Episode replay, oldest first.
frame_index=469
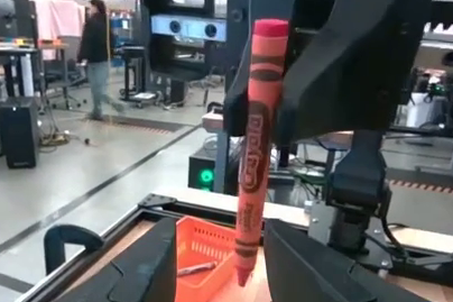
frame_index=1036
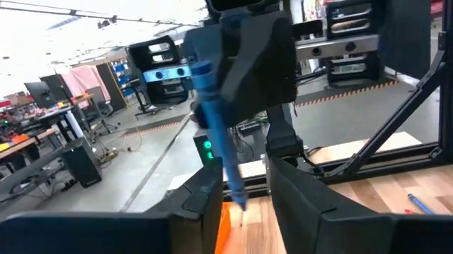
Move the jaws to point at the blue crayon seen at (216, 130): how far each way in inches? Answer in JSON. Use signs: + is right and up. {"right_in": -0.6, "up_in": 0.8}
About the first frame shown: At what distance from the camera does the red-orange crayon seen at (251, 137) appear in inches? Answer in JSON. {"estimate_in": 4.0}
